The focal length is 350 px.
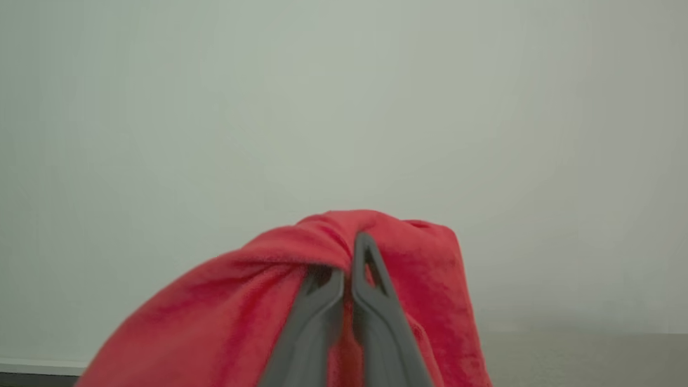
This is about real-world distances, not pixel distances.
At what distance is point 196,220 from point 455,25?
1.775 feet

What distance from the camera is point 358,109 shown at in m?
0.587

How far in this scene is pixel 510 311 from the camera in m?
0.736

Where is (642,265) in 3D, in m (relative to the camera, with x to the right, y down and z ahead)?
(0.700, 0.166, 0.755)

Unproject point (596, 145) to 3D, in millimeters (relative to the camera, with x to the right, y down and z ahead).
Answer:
(495, -95, 659)

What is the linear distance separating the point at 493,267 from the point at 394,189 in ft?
0.923

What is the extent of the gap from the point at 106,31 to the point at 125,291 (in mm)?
421

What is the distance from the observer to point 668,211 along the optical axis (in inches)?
28.44

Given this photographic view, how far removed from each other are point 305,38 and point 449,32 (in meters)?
0.236

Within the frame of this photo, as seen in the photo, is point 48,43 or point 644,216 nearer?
point 48,43

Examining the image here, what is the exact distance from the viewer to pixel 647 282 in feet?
2.524

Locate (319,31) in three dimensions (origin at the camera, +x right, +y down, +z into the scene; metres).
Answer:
(-0.038, -0.251, 0.551)

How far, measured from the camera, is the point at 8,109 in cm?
51.2

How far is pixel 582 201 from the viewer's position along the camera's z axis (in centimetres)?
68.7

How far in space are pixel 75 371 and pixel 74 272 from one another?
0.203 m

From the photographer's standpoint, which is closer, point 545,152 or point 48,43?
point 48,43

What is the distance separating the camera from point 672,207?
2.369 feet

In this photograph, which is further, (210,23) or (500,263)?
(500,263)

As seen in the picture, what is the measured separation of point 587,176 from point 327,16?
583 millimetres

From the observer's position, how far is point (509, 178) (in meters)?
0.653

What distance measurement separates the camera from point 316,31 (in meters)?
0.551
